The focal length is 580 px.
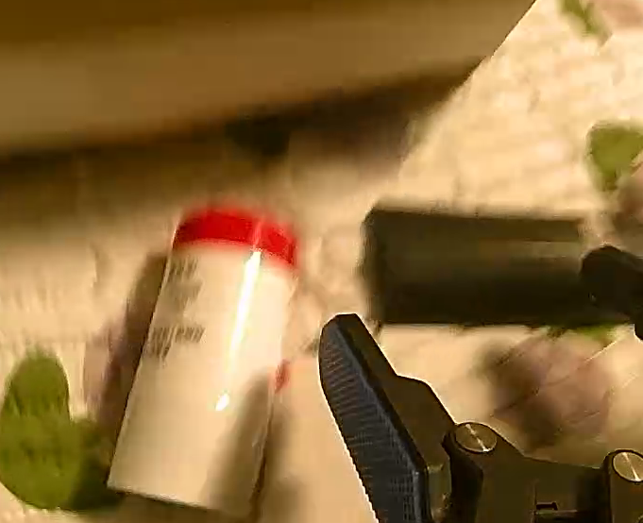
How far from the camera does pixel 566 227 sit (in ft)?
0.642

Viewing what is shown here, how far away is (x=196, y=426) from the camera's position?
120 millimetres

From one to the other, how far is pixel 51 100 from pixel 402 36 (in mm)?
94

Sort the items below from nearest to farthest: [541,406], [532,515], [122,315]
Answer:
[532,515], [122,315], [541,406]

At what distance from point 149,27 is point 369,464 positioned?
0.090 m

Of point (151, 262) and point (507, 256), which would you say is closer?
point (151, 262)

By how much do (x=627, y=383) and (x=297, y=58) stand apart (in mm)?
156

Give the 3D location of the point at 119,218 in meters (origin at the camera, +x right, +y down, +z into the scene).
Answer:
(-0.058, -0.012, 0.160)

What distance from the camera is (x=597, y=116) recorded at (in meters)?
0.237

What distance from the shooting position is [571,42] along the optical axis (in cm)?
25.6

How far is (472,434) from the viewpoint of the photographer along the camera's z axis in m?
0.088

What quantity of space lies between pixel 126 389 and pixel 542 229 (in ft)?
0.468

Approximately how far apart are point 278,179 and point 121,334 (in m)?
0.070

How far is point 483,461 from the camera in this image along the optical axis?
0.083 meters

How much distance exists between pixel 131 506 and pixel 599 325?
15.9 centimetres

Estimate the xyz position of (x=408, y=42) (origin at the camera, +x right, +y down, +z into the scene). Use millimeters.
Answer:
(27, -59, 155)

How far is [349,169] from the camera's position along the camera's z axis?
0.635 ft

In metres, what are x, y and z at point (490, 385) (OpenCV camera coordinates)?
(0.053, 0.038, 0.171)

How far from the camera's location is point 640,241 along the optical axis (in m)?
0.211

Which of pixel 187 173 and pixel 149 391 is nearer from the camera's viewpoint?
pixel 149 391

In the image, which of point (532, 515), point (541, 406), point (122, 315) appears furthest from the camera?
point (541, 406)

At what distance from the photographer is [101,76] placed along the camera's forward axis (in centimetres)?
11.1

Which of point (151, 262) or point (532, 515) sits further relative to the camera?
point (151, 262)
